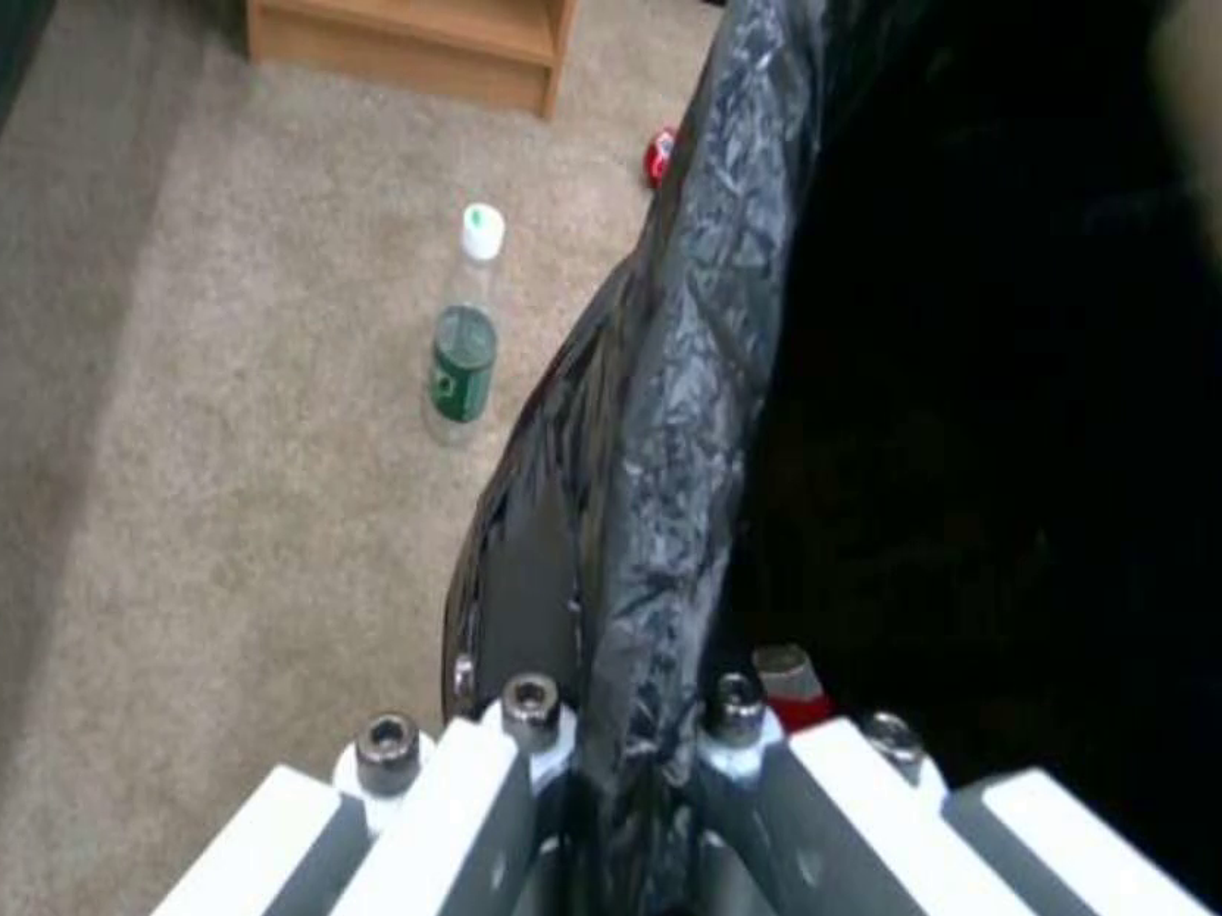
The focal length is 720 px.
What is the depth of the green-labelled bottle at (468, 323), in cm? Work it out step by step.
Actual size ≈ 5.2 cm
Opposite edges: (438, 319), (497, 328)
Apparent size = √((497 - 438)² + (328 - 319)²) = 60 px
Distance = focal length · actual size / apparent size = 720 · 5.2 / 60 = 62.4 cm
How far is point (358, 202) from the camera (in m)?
0.808
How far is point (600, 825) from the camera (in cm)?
8.9
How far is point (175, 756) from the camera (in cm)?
49.6
